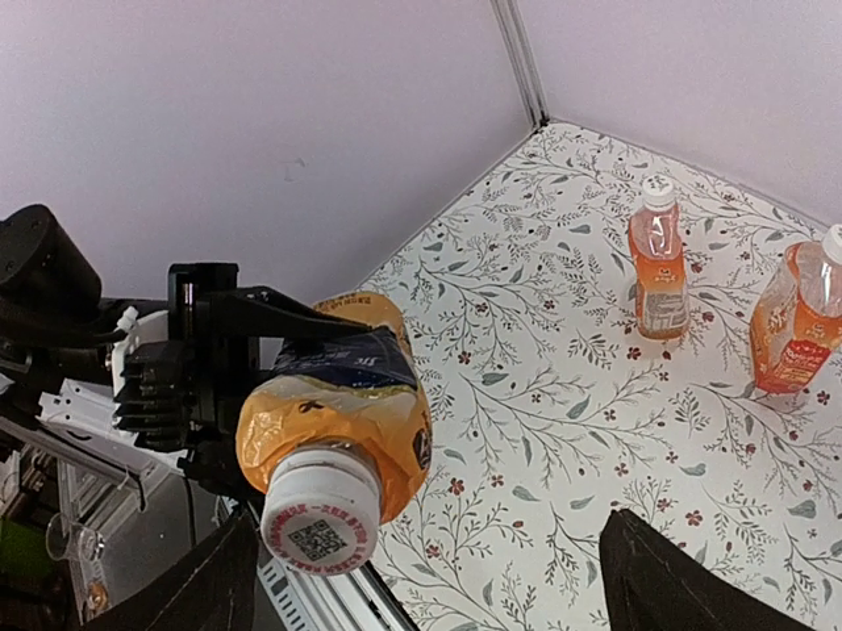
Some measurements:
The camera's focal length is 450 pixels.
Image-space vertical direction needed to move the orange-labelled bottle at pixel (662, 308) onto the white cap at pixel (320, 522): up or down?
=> Down.
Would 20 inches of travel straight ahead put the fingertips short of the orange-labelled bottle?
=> Nope.
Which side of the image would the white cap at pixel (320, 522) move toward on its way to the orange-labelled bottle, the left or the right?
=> Right.
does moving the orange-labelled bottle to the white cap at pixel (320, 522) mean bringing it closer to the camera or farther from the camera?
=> Closer.
